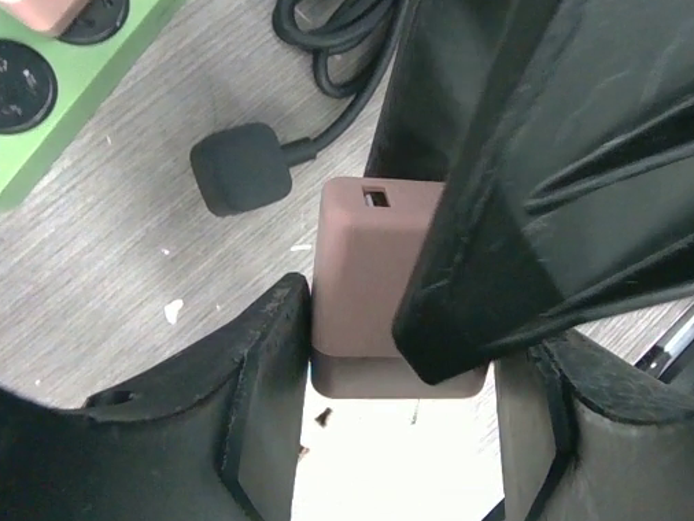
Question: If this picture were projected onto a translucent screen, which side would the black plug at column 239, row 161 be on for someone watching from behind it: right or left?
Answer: right

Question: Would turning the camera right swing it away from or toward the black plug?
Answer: away from

